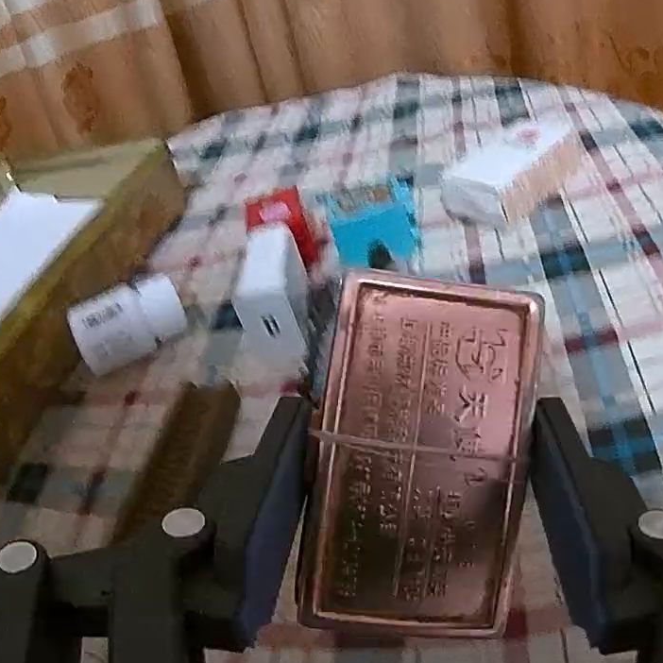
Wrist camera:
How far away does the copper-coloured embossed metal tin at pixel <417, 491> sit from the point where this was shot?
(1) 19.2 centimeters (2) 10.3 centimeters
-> (2) 10.3 centimeters
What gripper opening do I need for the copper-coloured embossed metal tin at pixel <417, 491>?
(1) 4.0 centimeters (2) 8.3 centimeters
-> (1) 4.0 centimeters
